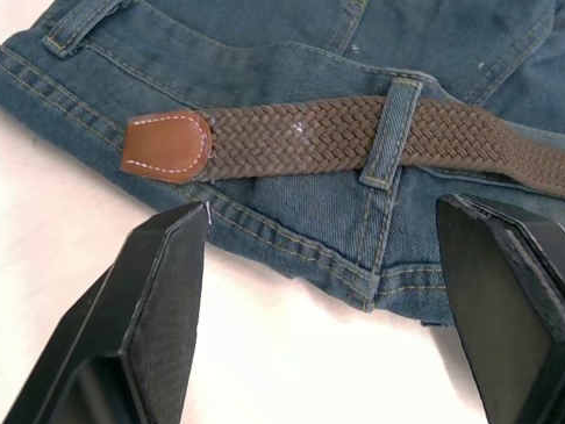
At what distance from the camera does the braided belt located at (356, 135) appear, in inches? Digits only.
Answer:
7.6
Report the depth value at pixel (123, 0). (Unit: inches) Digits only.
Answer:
8.8
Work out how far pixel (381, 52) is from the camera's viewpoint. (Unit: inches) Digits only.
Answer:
9.4
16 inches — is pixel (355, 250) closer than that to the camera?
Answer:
Yep
